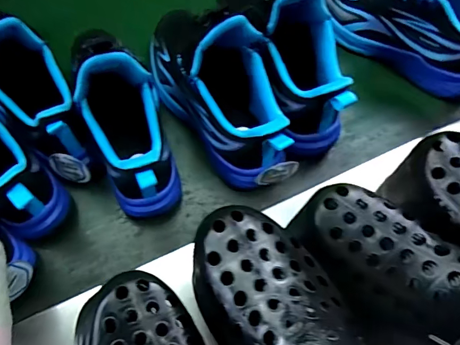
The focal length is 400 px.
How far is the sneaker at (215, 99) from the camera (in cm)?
42.4
